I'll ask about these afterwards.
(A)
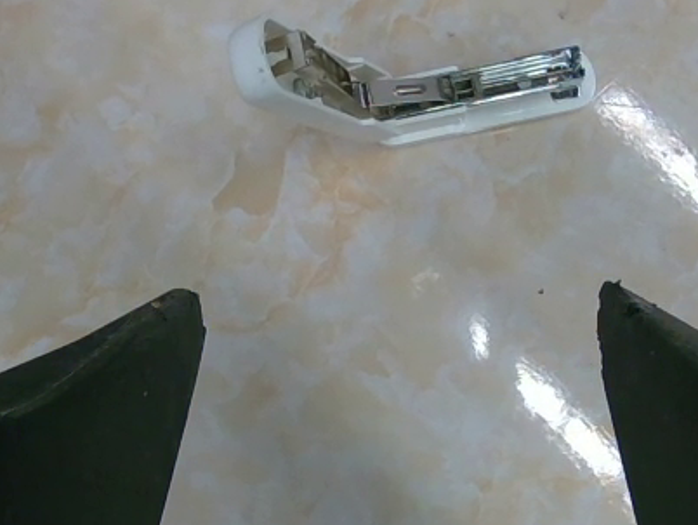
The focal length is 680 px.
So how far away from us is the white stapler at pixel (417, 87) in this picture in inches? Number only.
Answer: 11.2
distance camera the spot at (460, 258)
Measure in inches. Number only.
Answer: 12.3
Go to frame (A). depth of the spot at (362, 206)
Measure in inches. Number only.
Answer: 12.6
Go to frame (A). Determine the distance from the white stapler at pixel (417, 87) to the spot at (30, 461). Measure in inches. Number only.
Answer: 9.1
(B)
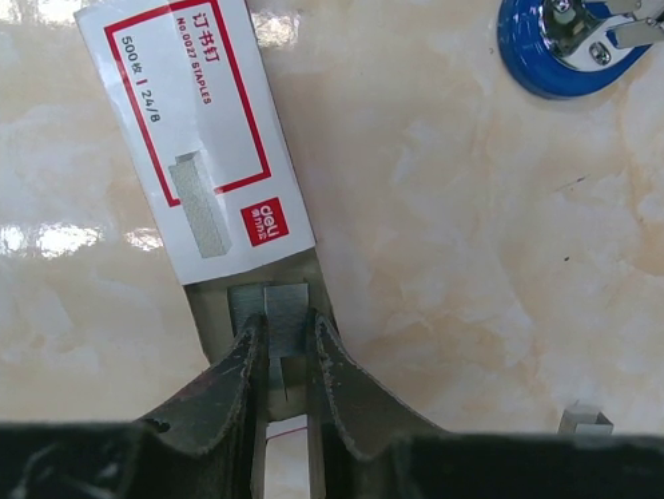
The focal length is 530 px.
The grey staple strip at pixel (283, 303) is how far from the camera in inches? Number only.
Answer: 5.8
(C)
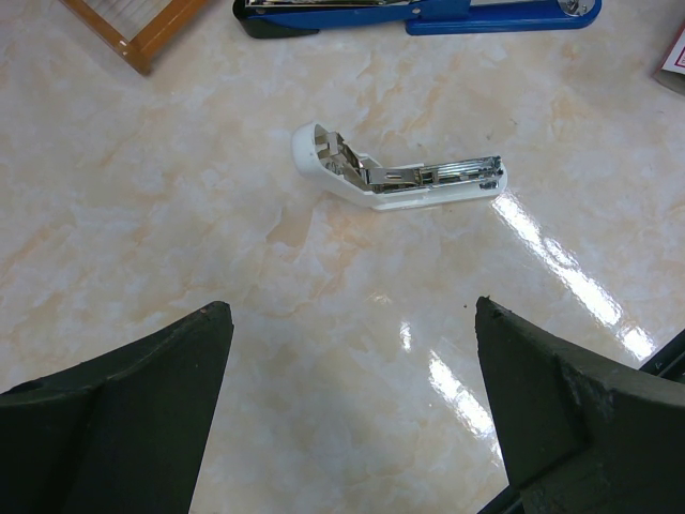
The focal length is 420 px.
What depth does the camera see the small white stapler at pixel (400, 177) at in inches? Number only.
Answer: 11.4
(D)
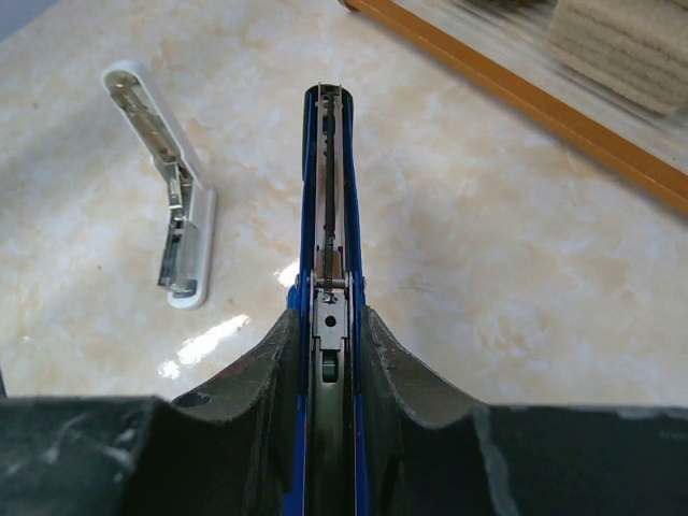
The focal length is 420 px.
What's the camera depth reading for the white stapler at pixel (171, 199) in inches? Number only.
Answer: 12.6
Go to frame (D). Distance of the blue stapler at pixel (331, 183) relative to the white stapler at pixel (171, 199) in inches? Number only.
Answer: 7.6
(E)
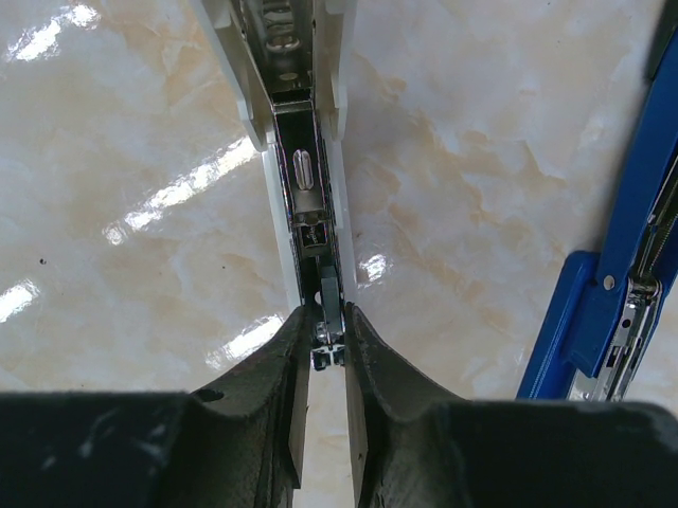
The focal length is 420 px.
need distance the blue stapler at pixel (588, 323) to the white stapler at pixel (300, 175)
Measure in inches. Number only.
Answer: 5.5
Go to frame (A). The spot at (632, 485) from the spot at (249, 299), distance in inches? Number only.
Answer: 8.8
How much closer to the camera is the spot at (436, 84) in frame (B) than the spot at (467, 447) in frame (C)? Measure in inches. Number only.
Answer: 6.1
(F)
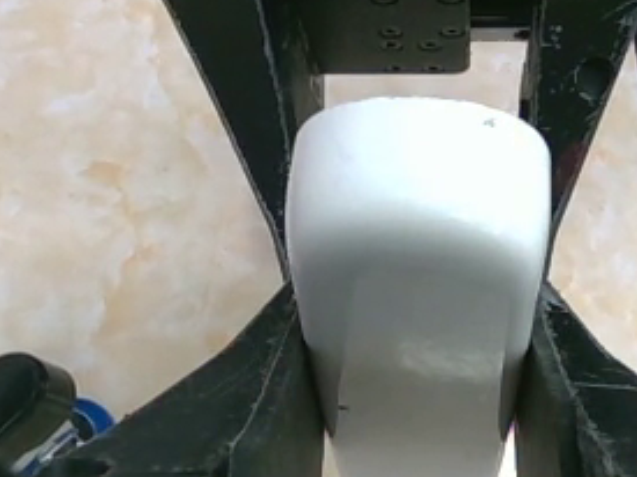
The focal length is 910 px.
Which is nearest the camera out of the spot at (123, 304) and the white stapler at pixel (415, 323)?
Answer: white stapler at pixel (415, 323)
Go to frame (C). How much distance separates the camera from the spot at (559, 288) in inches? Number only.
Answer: 12.0
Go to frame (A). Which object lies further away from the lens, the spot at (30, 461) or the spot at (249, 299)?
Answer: spot at (249, 299)
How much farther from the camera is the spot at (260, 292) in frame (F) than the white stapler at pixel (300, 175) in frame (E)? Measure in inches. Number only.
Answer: 11.2
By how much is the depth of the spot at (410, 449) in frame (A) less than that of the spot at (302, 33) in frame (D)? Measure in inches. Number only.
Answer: 3.5
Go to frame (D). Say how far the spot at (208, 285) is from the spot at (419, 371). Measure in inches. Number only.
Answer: 10.5
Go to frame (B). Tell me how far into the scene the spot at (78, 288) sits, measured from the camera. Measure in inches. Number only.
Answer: 5.7
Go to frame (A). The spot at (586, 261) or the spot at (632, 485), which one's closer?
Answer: spot at (632, 485)
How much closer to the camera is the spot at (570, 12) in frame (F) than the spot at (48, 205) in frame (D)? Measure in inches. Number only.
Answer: 9.5
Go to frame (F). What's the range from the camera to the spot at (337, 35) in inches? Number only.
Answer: 8.5
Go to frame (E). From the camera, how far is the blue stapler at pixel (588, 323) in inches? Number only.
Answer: 7.0
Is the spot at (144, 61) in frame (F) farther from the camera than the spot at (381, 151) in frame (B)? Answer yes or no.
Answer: Yes.
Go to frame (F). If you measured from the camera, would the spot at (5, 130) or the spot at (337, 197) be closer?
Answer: spot at (337, 197)
